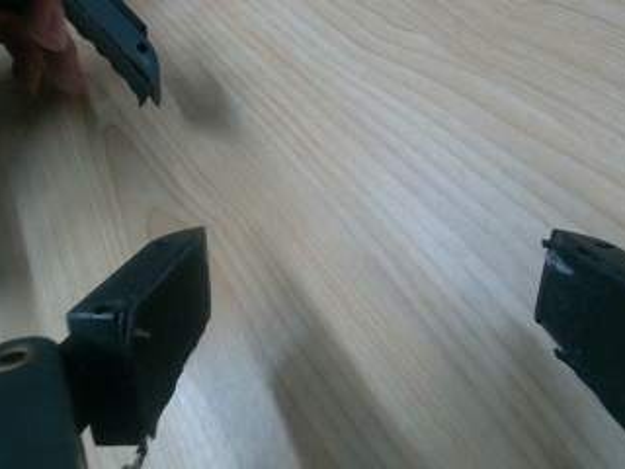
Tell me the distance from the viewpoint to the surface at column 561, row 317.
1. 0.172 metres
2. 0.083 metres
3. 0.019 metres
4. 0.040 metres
2
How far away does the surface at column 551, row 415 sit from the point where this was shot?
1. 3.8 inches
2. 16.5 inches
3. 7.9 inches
1
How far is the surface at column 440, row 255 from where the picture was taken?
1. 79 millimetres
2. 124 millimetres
2
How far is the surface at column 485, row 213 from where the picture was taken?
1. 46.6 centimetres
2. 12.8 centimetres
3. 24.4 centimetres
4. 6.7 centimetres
2
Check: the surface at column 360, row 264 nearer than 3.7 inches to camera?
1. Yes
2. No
2
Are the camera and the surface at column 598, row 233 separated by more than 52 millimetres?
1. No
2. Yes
2
